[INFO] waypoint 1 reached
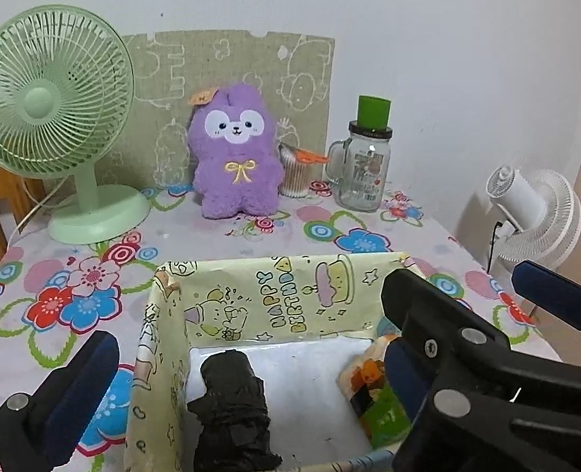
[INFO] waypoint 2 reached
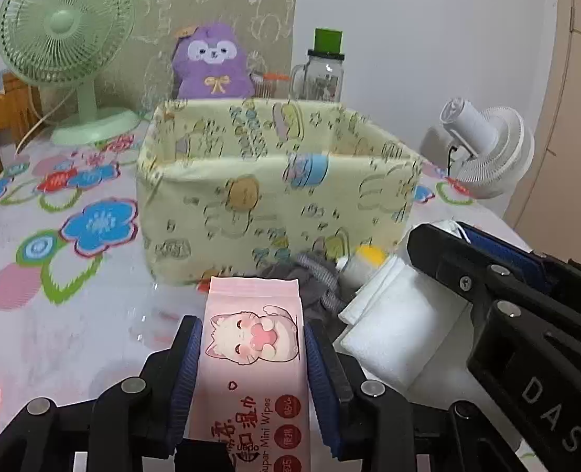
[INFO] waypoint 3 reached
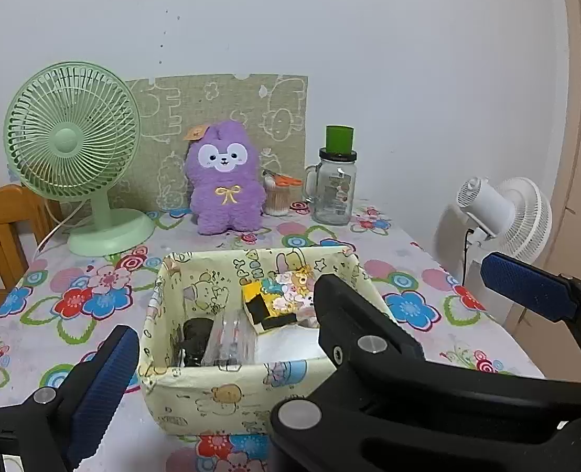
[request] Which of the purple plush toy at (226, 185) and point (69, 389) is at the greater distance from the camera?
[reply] purple plush toy at (226, 185)
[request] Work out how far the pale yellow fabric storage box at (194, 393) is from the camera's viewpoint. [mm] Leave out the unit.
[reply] 184
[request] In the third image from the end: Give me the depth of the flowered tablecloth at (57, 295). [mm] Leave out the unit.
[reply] 293
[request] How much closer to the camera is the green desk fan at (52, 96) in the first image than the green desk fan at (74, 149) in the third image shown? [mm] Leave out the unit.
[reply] 110
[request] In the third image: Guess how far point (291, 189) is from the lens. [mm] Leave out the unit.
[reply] 665
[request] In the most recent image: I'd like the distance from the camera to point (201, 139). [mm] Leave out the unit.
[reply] 574
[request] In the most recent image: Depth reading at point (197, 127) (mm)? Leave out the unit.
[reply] 589
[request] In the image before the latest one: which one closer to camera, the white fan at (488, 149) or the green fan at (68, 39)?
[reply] green fan
